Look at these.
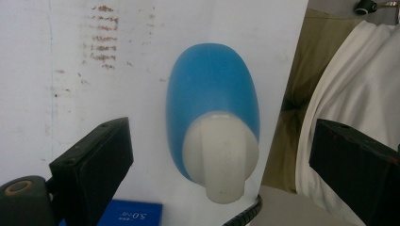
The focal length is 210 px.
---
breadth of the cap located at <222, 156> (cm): 3.3
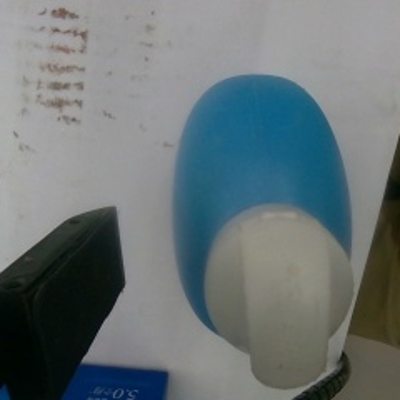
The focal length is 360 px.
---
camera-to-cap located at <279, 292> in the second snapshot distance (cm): 7.2
